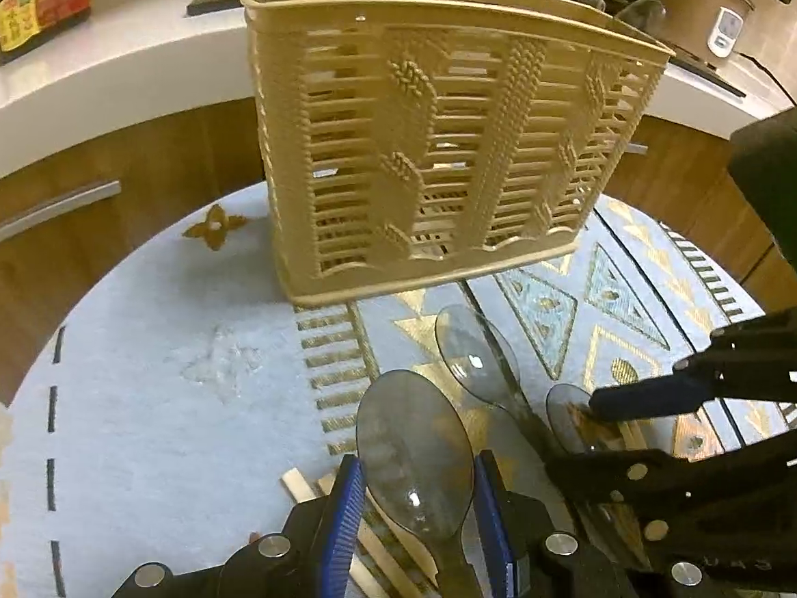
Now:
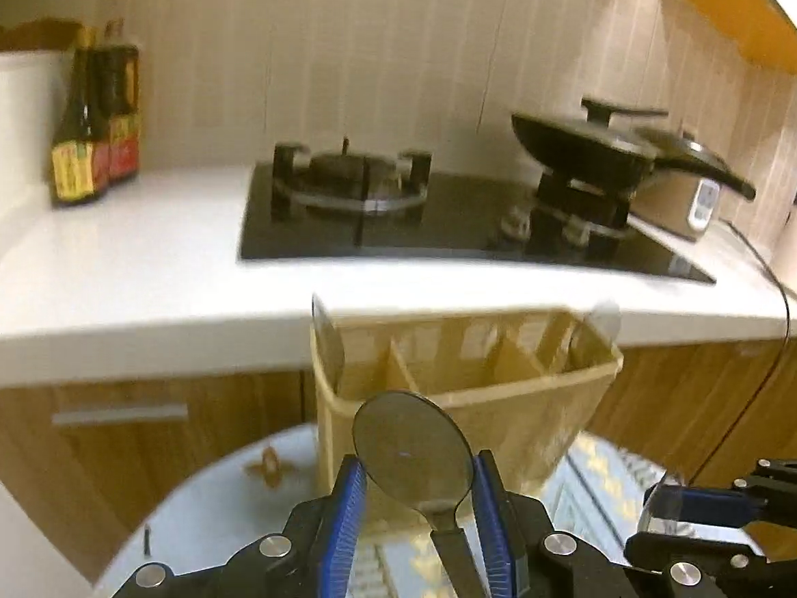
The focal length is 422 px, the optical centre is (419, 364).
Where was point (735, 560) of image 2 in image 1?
on the gripper
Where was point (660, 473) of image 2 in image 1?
[712, 262]
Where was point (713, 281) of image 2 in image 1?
[741, 94]
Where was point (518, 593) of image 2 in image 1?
on the gripper
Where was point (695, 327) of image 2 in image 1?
[729, 122]
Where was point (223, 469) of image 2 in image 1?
[157, 239]
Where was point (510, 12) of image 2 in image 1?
out of view
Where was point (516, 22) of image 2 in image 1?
out of view
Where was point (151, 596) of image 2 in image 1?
on the gripper
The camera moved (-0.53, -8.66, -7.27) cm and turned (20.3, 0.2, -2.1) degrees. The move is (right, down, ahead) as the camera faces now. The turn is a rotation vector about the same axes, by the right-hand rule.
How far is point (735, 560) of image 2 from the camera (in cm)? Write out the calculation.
Match in image 1: it moves with the camera, so can't triangulate
Depth by eye ≈ 10.4 cm
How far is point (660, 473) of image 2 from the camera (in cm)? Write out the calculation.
Match in image 1: (712, 262)
Lens distortion: too large to triangulate
Depth by eye ≈ 36.7 cm
